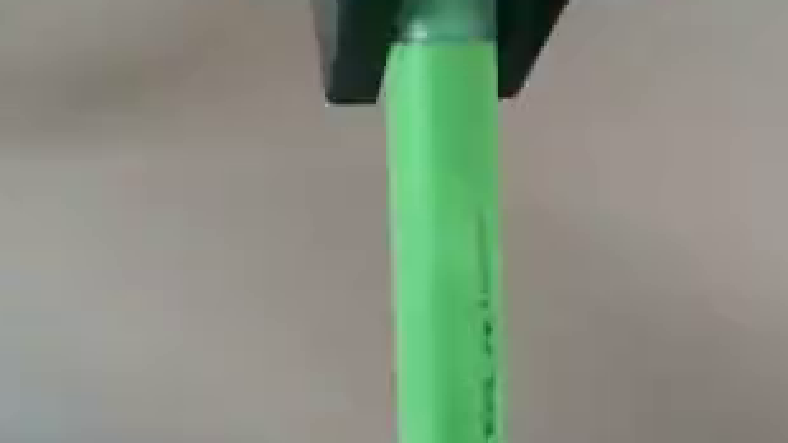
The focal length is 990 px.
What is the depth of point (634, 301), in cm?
53.3
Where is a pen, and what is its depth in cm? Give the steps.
Pixel: (451, 301)
Endpoints: (394, 330), (501, 328)
Size in pixels = √((501 − 394)² + (330 − 328)²) = 107 px
Actual size ≈ 1.5 cm
Depth = focal length × actual size ÷ size in pixels = 990 × 1.5 ÷ 107 = 13.9 cm
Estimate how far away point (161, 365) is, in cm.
54.8
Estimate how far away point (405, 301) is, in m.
0.139
